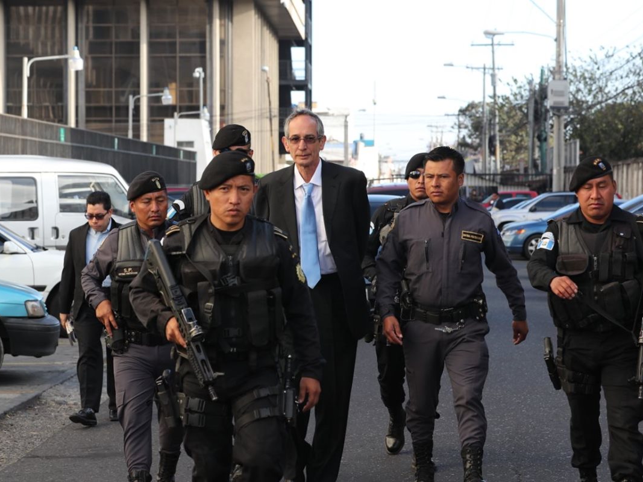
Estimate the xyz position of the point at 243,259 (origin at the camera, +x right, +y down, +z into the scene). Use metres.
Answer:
(-0.31, 0.08, 4.54)

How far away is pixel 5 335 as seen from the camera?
1027 centimetres

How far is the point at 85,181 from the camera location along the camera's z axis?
53.2 feet

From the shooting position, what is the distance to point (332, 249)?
19.4 feet

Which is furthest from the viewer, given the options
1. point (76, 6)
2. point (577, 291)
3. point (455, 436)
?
point (76, 6)

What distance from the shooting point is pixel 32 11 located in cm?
7108

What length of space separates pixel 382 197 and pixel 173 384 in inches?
470

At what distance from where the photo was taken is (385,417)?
851 cm

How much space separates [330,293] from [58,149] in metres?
28.1

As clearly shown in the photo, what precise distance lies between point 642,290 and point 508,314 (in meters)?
10.1

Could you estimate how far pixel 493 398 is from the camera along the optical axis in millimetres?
9230

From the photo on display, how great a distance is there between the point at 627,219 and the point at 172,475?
106 inches

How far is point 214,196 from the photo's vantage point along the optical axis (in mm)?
4601

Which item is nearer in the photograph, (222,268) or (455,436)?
(222,268)

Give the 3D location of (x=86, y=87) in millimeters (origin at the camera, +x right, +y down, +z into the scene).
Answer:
(-14970, -9807, 73027)

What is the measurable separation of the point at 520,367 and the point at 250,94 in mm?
67931

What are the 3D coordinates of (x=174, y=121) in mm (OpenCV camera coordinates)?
(-8613, -7006, 67167)

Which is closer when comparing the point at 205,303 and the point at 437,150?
the point at 205,303

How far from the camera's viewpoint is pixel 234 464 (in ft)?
14.8

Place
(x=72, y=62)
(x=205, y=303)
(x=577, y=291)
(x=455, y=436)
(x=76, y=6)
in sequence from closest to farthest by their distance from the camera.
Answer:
(x=205, y=303) < (x=577, y=291) < (x=455, y=436) < (x=72, y=62) < (x=76, y=6)

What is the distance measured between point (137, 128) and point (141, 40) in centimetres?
607

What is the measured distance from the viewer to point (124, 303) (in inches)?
241

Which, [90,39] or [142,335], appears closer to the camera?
[142,335]
